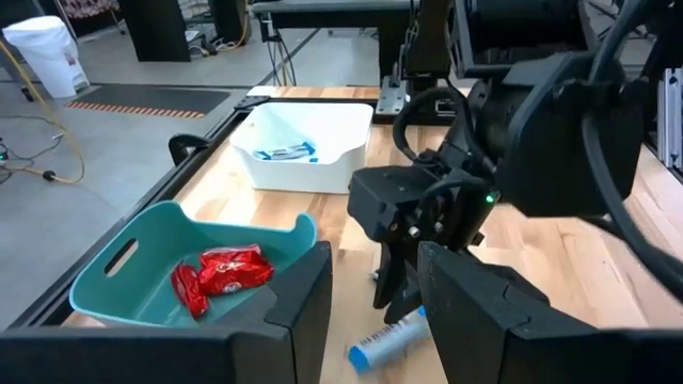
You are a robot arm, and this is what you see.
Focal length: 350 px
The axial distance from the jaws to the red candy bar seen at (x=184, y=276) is 9 in.
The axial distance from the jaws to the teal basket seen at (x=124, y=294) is 8 in.
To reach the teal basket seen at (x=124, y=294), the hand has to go left.
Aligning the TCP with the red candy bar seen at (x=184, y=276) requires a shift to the left.
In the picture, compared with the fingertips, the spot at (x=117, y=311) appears lower.
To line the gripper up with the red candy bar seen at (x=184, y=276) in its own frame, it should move 7 in to the left and 6 in down.
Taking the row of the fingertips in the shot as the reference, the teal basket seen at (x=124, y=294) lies below it.
